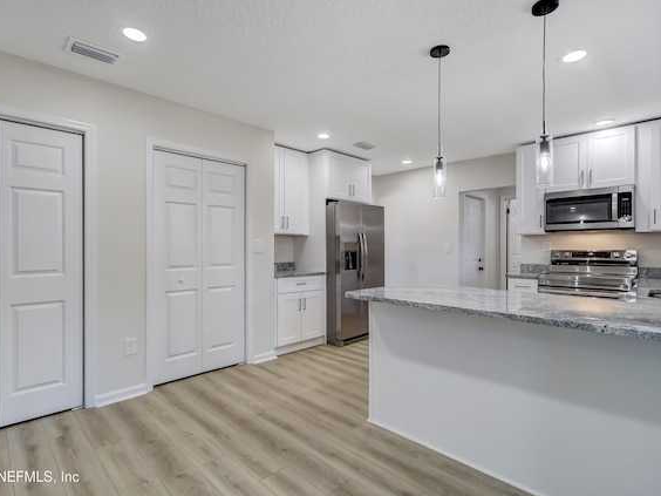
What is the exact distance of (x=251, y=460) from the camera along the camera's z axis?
199cm

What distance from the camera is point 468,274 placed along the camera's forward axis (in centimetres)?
545

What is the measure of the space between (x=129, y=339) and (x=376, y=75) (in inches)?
110

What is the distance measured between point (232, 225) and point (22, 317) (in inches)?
68.9

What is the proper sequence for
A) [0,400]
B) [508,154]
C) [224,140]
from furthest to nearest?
1. [508,154]
2. [224,140]
3. [0,400]

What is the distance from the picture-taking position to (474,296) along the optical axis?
209 cm

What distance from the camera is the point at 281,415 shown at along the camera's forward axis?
2520 millimetres

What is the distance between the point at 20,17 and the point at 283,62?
1.48 meters

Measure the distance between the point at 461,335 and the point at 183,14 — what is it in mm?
2335

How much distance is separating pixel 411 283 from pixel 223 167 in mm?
3526

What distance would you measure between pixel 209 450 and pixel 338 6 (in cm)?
257

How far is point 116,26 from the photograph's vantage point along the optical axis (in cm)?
204

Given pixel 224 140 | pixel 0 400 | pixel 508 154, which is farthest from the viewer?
pixel 508 154

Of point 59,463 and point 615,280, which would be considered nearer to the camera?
point 59,463

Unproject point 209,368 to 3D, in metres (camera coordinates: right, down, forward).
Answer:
(-1.15, 1.15, 3.38)

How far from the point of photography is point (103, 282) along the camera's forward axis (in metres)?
2.70

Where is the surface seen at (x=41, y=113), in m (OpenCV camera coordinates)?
(-1.99, -0.93, 2.44)

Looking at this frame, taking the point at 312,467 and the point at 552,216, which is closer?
the point at 312,467

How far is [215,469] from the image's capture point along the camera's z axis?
1910 mm

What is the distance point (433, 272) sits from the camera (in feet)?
17.9

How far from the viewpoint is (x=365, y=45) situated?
224 cm

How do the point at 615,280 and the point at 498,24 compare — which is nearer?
the point at 498,24

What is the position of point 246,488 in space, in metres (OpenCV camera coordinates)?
(-0.41, 1.19, 1.76)
